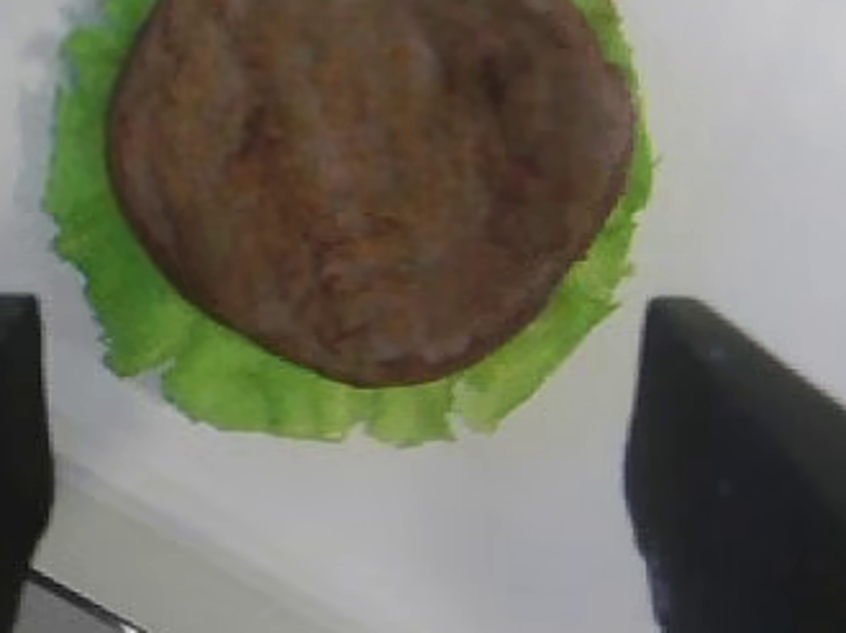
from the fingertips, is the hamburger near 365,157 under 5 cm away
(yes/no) no
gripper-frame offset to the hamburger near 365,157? right by 0.4 cm, down by 2.1 cm, forward by 10.9 cm
